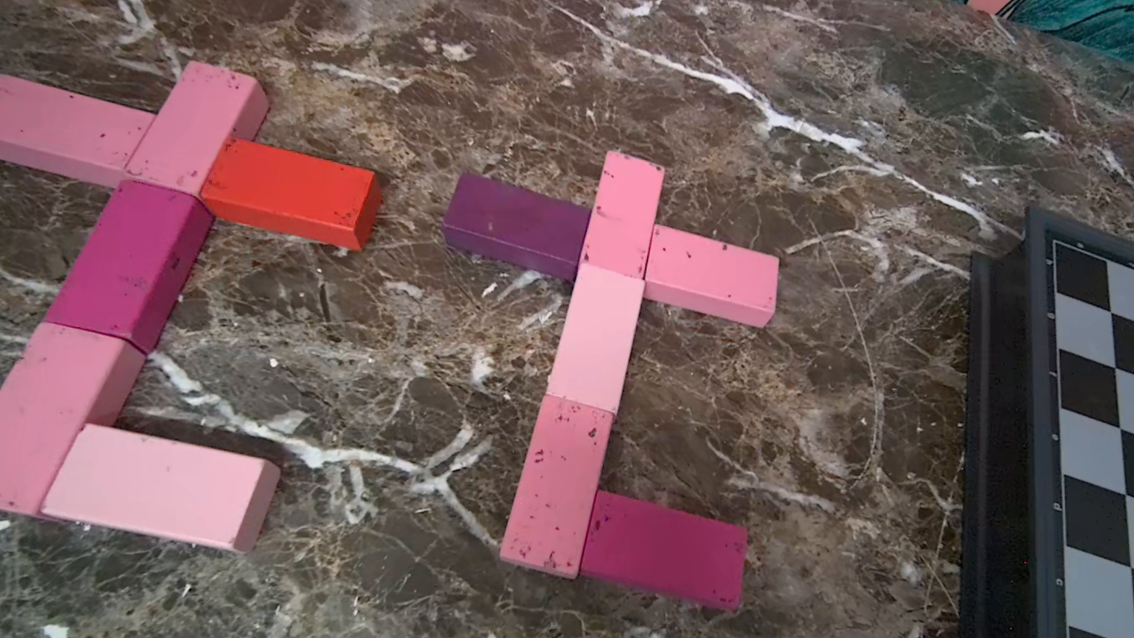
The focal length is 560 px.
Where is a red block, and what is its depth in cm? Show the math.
Location: (308, 197)
Opposite edges: (281, 232), (300, 153)
Size in pixels = sqrt((300 - 281)**2 + (232 - 153)**2) = 81 px
True size ~ 3.2 cm
Distance from the camera = focal length * true size / size in pixels = 560 * 3.2 / 81 = 22.1 cm
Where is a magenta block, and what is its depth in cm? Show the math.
Location: (131, 270)
Opposite edges: (100, 333), (167, 189)
Size in pixels = sqrt((167 - 100)**2 + (333 - 189)**2) = 159 px
True size ~ 5.9 cm
Distance from the camera = focal length * true size / size in pixels = 560 * 5.9 / 159 = 20.8 cm
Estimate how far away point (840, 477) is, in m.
0.25
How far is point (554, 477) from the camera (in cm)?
21.1
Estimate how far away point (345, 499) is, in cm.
20.9
